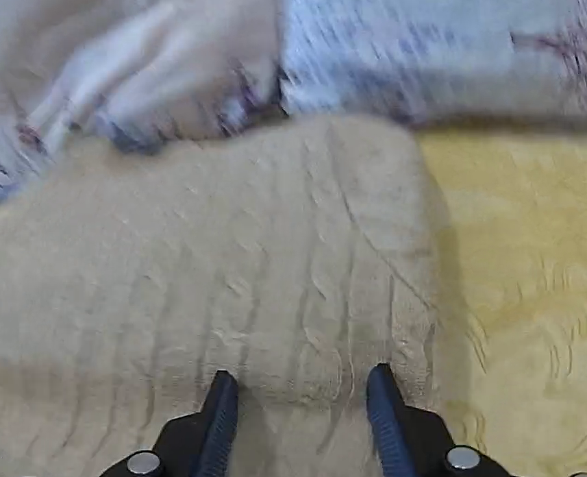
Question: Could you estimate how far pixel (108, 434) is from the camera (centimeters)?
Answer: 11.3

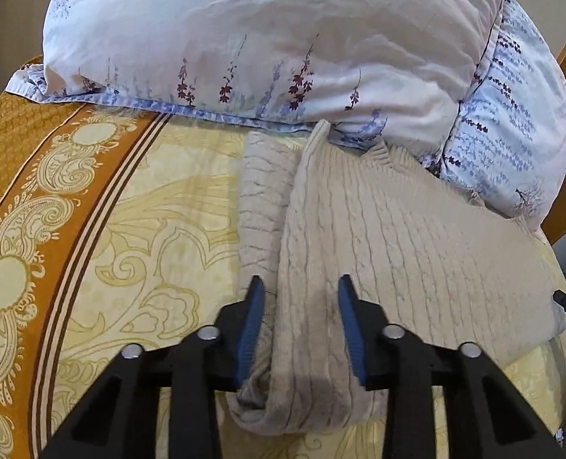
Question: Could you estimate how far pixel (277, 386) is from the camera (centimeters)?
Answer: 9.6

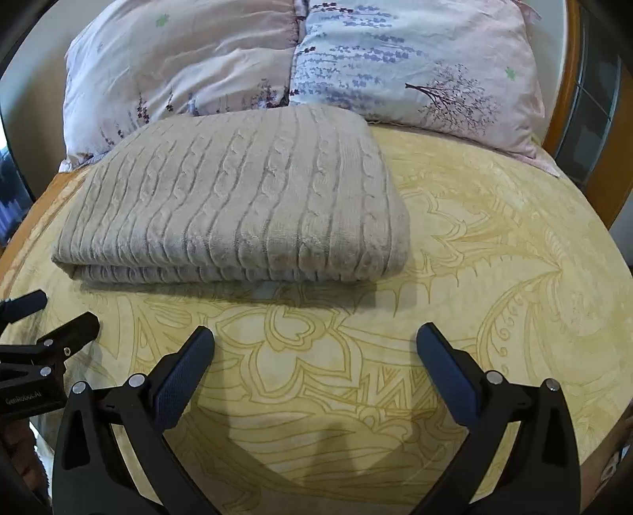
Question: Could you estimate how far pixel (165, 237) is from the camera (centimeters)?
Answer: 10.2

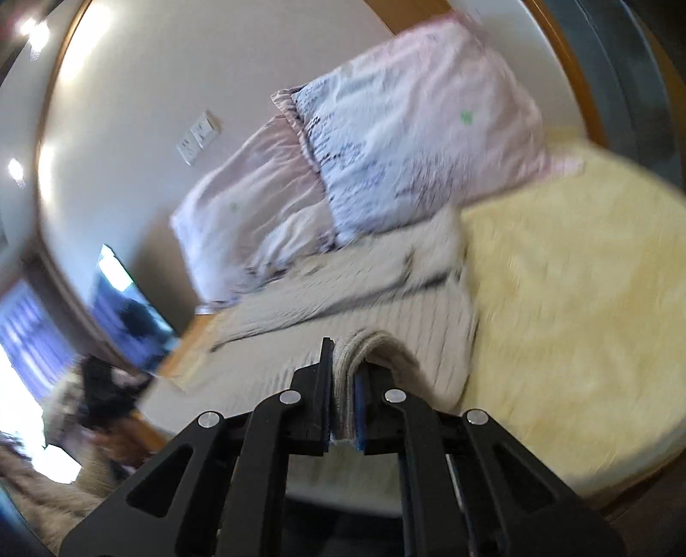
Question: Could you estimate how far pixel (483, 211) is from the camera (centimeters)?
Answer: 34.2

